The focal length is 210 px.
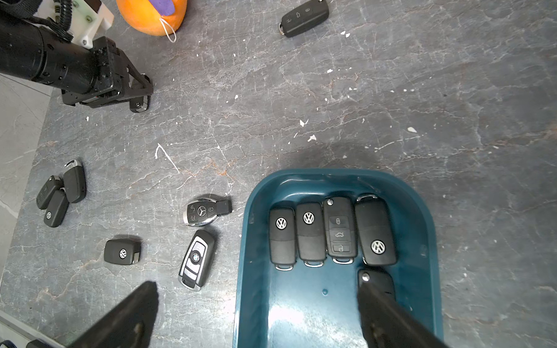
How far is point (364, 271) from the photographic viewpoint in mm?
222

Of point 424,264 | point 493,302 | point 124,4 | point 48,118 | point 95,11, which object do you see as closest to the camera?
point 424,264

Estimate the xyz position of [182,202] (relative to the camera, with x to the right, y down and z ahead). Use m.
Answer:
(-0.150, 0.041, 0.308)

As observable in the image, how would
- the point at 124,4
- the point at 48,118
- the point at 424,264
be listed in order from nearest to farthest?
the point at 424,264
the point at 124,4
the point at 48,118

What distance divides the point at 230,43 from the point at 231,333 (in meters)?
0.40

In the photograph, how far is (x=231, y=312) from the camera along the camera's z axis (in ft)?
0.88

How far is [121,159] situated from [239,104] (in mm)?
238

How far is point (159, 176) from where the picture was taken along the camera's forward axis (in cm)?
32.5

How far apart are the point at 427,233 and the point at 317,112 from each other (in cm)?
17.4

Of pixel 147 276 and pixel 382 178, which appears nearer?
pixel 382 178

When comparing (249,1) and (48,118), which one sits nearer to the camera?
(249,1)

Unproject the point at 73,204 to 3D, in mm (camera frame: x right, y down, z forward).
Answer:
(-392, 55, 362)

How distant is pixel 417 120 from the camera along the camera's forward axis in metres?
0.26

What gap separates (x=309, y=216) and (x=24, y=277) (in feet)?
1.85

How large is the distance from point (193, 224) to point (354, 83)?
0.28m

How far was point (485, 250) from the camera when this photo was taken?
0.22 metres

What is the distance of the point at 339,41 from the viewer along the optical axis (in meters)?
0.29

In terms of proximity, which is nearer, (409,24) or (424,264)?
(424,264)

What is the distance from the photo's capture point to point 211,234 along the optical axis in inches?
11.09

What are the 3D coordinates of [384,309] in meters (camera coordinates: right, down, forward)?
(0.039, 0.047, 0.082)

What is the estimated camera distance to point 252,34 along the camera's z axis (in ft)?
1.07

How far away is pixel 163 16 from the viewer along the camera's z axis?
304 mm

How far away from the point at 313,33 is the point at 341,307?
333 millimetres
